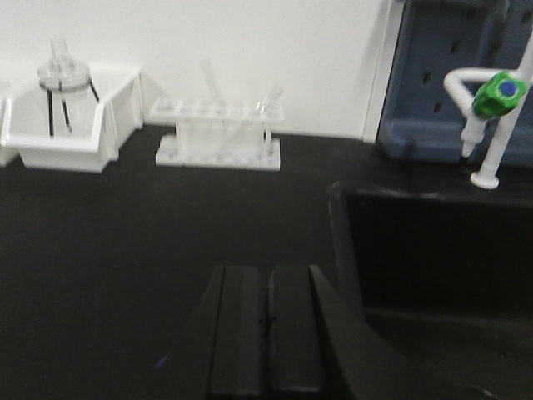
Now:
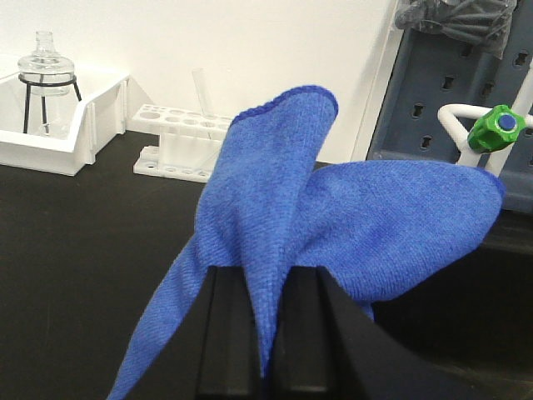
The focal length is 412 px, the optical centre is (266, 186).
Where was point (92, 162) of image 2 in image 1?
[117, 157]
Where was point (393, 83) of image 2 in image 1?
[399, 53]
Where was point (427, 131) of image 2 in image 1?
[436, 97]
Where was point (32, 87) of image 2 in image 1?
[53, 92]
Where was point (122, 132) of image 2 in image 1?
[141, 126]
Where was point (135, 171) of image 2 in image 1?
[157, 163]
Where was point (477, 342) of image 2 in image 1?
[499, 298]
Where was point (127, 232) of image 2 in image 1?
[156, 221]
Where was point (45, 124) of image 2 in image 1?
[68, 126]
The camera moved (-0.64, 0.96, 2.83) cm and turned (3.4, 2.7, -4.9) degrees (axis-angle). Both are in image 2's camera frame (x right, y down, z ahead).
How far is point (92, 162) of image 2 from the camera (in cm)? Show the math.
Match in image 1: (117, 157)
Lens distortion: small
With the camera's turn undone = (117, 157) rotated by (-3.4, -2.7, 4.9) degrees = (97, 168)
Disparity in y = 168 - 162 = 6 px, too small to triangulate
Depth by eye ≈ 67.7 cm
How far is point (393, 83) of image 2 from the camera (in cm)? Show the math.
Match in image 1: (399, 53)
Lens distortion: small
With the camera's turn undone = (399, 53) rotated by (-3.4, -2.7, 4.9) degrees = (385, 92)
Disparity in y = 92 - 83 = 9 px, too small to triangulate
Depth by eye ≈ 72.7 cm
